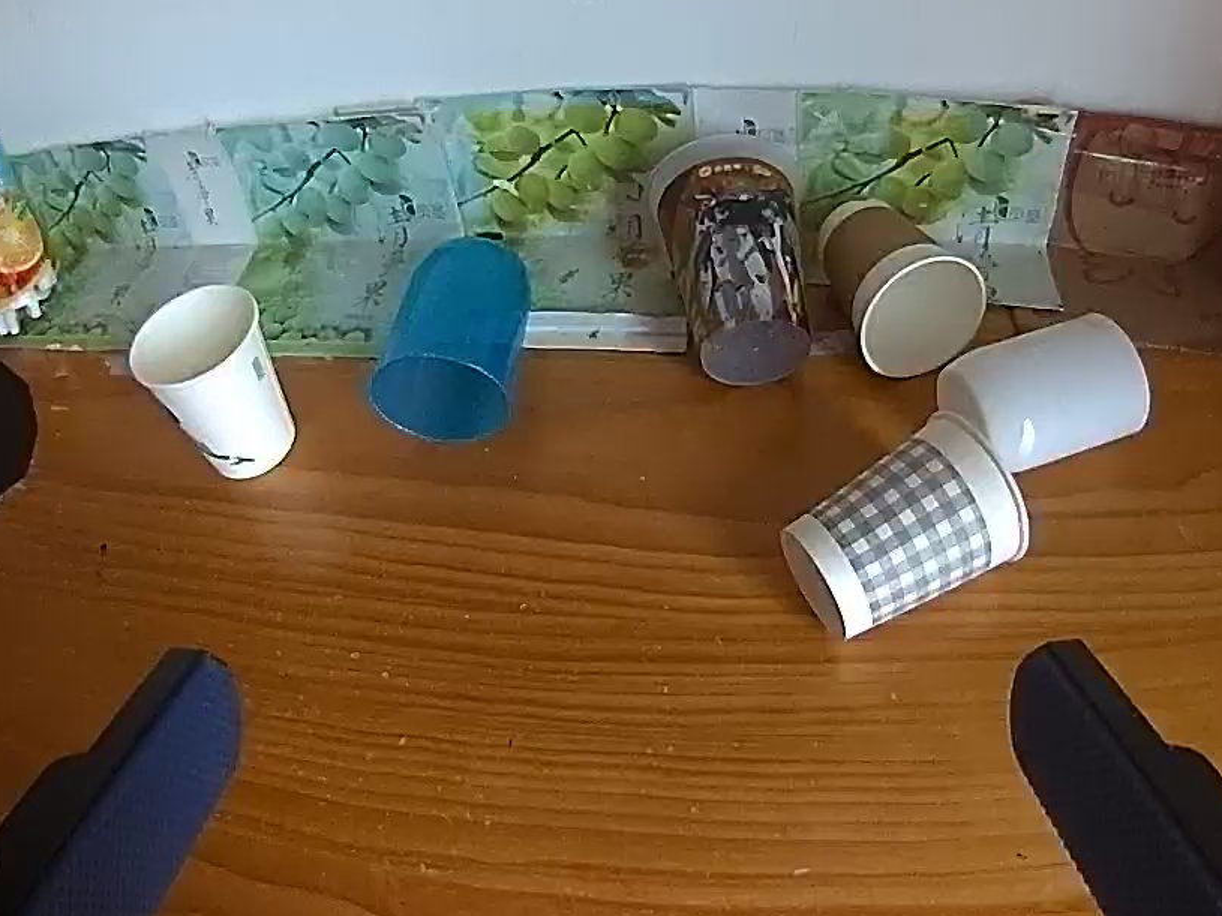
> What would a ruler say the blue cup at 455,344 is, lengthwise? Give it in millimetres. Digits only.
113
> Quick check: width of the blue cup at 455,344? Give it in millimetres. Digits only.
70
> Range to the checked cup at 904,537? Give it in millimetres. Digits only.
341
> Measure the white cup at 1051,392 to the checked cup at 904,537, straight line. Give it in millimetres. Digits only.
115
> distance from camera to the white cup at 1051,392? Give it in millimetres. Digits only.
392
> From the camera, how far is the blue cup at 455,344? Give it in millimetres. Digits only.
439
